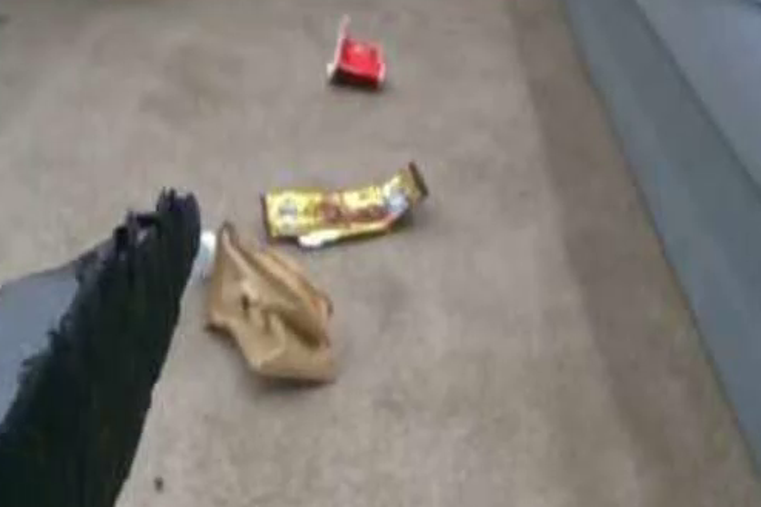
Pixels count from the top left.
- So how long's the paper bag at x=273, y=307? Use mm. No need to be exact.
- 165 mm.
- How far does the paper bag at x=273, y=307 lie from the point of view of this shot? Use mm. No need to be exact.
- 708 mm.
